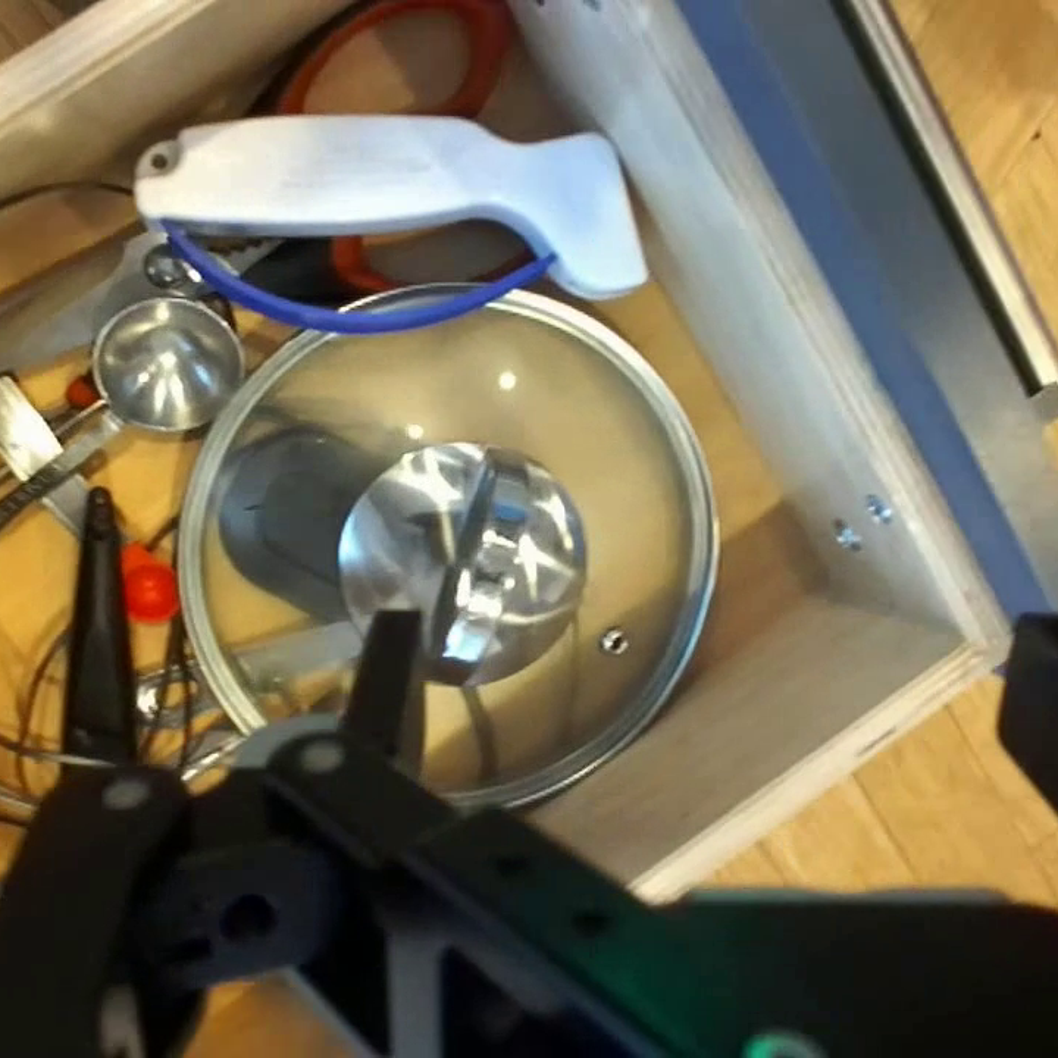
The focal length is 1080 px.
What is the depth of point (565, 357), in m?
0.350
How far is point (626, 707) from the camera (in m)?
0.370
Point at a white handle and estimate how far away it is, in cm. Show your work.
Position in the image: (301, 174)
Opposite edges: (161, 144), (635, 223)
Size in pixels = sqrt((635 - 161)^2 + (223 - 144)^2) = 481 px
Actual size: about 13.5 cm
Distance from the camera = focal length * actual size / size in pixels = 1080 * 13.5 / 481 = 30.3 cm
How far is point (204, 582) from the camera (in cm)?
33.8
